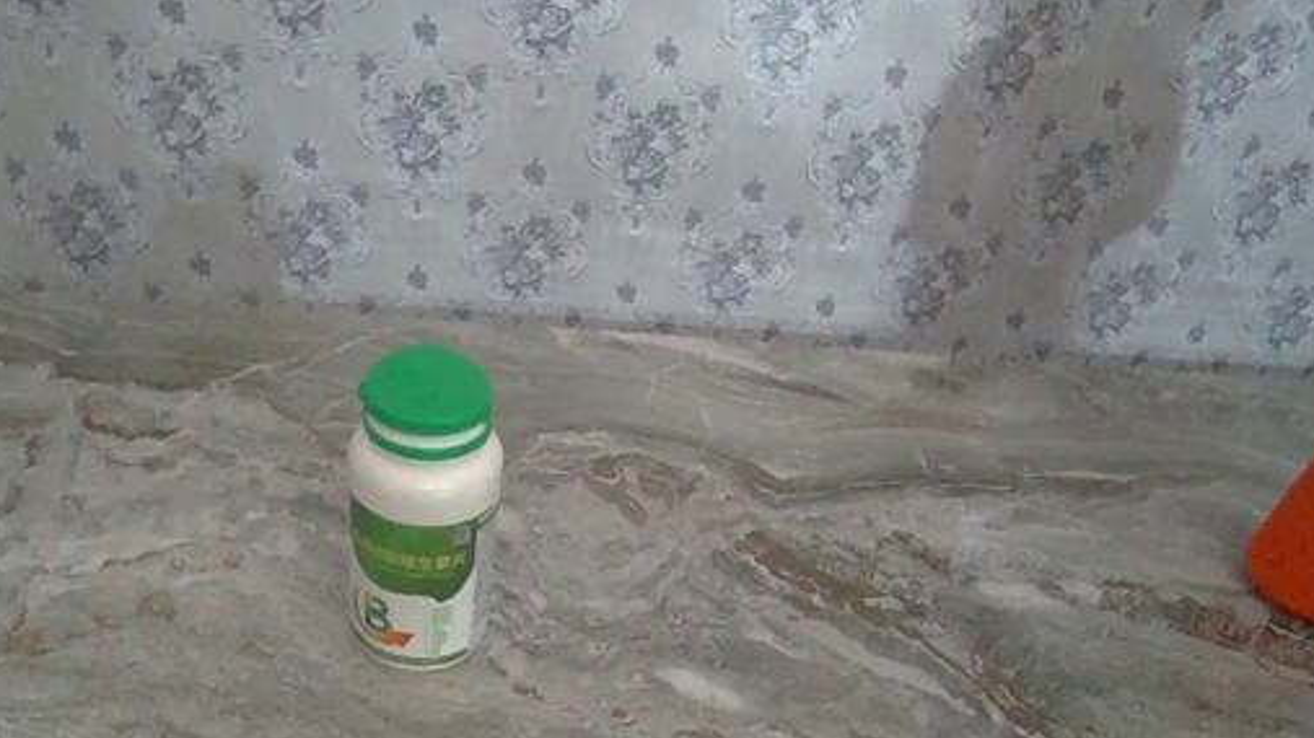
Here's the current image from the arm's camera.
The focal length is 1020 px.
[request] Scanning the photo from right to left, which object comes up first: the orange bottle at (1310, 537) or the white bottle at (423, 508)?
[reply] the orange bottle
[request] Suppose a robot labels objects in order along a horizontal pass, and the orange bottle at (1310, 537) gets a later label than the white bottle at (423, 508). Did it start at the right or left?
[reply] left
